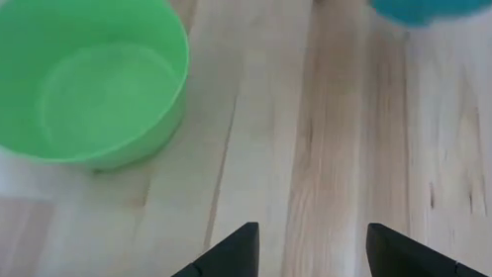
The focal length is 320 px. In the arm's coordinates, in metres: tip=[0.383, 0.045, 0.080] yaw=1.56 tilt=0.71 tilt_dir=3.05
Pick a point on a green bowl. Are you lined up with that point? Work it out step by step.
Green bowl: at (77, 62)
Going straight down, the gripper lands at: (290, 262)
Offset right in the picture ~ -0.147 m
Offset up in the picture ~ 0.129 m
Picture right, in the arm's axes = (cos(yaw), sin(yaw)) = (cos(1.56), sin(1.56)) = (0.011, 1.000)
Picture up, in the arm's axes = (-sin(yaw), cos(yaw)) = (-1.000, 0.011)
Move = offset right * picture right + offset up * picture up = -0.147 * (0.011, 1.000) + 0.129 * (-1.000, 0.011) = (-0.131, -0.146) m
Target = tip + move = (0.383, 0.045) + (-0.131, -0.146) = (0.252, -0.101) m
Distance to move = sqrt((-0.131)**2 + (-0.146)**2) = 0.196 m
Lined up (within 0.02 m)? 0.196 >= 0.02, so no
